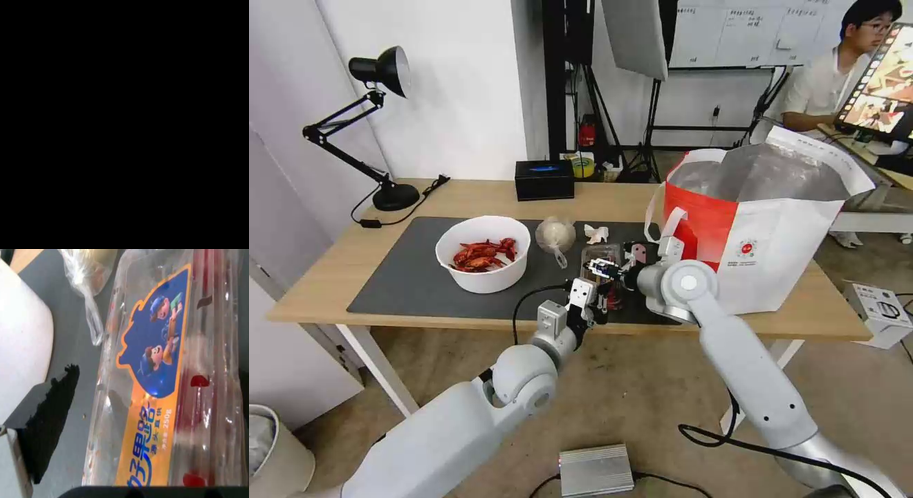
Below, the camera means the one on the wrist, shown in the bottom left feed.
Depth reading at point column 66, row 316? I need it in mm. 270 mm
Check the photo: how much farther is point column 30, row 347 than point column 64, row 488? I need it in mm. 56 mm
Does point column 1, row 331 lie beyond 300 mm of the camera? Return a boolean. false
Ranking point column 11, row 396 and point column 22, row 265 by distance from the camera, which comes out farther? point column 22, row 265
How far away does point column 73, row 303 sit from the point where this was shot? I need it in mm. 266 mm
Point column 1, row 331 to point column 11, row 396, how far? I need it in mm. 62 mm
